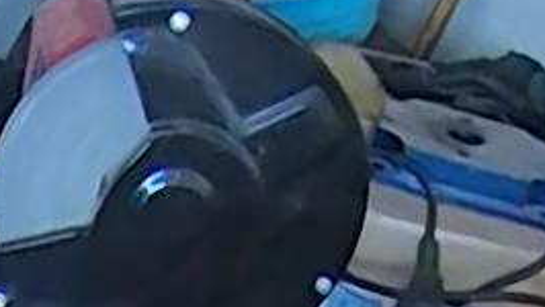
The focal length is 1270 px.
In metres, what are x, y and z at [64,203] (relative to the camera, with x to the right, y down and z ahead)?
(-0.113, 0.027, 0.700)

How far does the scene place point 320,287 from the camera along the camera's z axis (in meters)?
0.75

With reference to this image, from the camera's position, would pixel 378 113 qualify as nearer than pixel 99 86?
No

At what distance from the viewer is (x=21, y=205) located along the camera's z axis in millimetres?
701

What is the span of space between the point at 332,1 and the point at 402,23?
24.6 cm

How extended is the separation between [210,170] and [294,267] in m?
0.09

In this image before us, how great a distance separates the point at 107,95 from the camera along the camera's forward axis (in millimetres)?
695

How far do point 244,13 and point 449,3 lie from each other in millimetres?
768

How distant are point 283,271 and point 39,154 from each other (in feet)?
0.50

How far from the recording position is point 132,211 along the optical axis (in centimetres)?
70.1

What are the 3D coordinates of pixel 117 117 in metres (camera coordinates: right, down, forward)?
(-0.084, -0.019, 0.692)

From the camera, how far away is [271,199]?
71.5 centimetres

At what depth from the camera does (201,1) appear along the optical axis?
68.9cm

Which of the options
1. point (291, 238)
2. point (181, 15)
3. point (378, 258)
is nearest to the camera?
point (181, 15)

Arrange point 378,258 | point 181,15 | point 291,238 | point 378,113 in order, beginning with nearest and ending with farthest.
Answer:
1. point 181,15
2. point 291,238
3. point 378,258
4. point 378,113

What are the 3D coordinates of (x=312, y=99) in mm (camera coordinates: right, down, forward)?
(22, -30, 708)

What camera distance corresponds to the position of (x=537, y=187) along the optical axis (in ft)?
2.96

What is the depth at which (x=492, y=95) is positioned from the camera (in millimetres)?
1163

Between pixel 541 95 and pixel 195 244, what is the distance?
2.150ft

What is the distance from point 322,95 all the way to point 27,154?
0.17 m

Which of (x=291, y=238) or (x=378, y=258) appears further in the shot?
(x=378, y=258)

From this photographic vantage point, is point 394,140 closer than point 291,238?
No

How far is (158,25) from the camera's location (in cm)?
67.2
